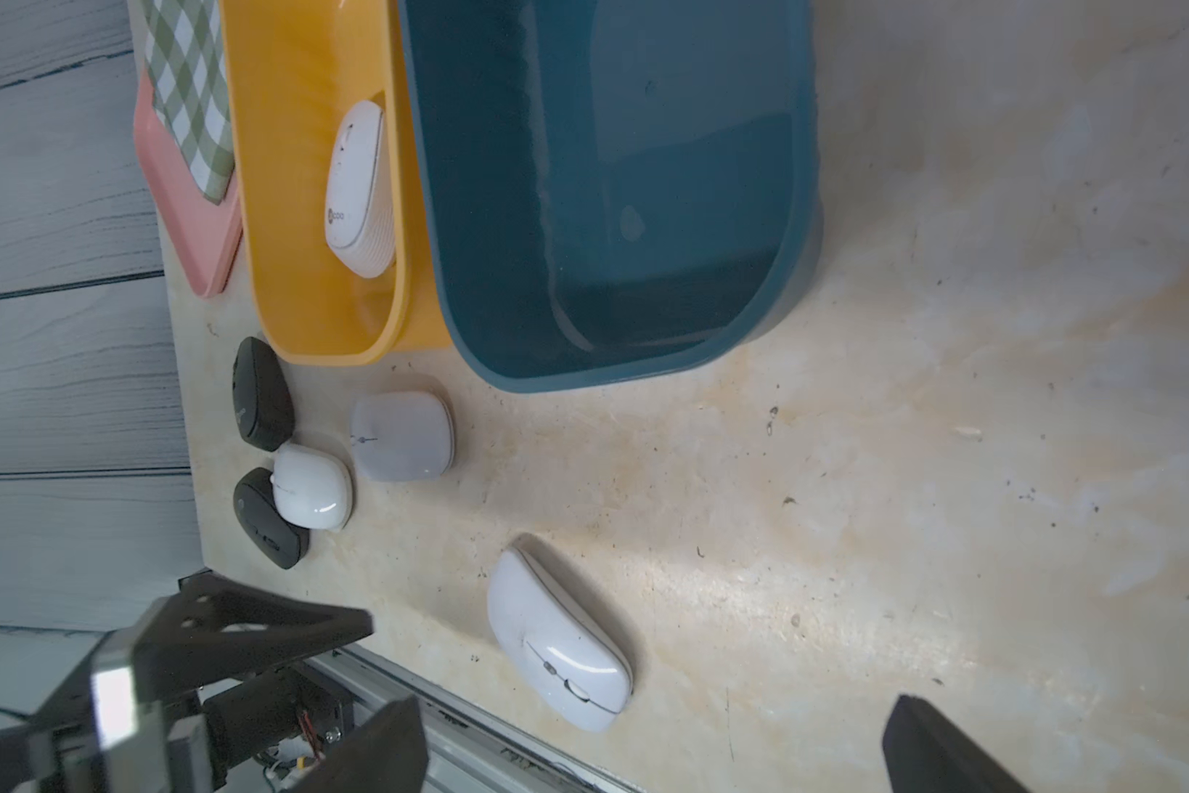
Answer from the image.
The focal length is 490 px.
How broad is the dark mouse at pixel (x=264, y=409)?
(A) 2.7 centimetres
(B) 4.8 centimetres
B
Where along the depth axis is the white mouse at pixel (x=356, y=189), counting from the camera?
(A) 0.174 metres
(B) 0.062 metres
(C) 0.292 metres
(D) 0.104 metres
C
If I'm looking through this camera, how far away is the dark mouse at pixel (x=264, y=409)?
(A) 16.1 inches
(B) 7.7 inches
A
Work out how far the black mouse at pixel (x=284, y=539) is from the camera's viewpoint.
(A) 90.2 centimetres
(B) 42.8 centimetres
B
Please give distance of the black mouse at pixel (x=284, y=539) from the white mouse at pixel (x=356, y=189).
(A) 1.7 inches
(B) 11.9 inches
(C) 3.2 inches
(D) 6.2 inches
B
